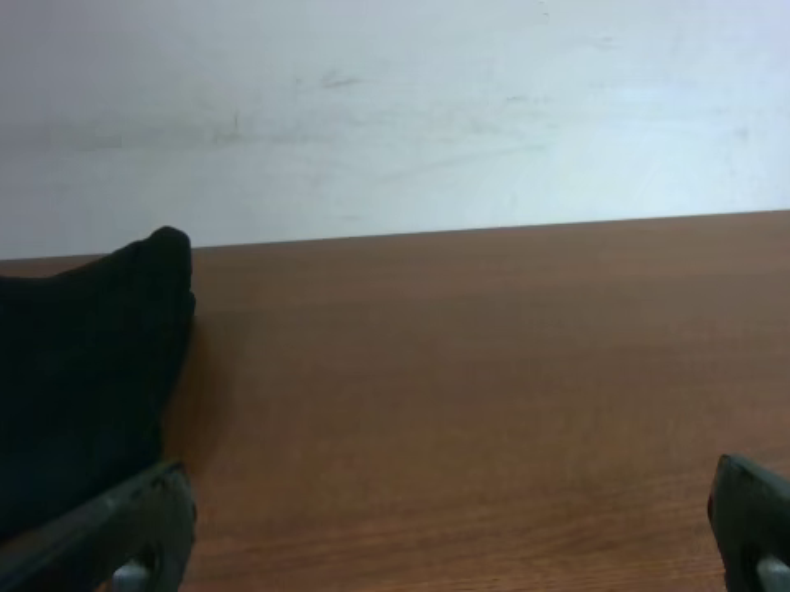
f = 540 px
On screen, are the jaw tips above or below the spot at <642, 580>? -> above
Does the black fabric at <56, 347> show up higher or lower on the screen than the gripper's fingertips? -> higher
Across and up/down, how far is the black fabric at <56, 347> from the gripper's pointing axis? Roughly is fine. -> left by 0.27 metres; down by 0.12 metres
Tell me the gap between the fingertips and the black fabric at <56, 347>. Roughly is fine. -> 0.38 metres
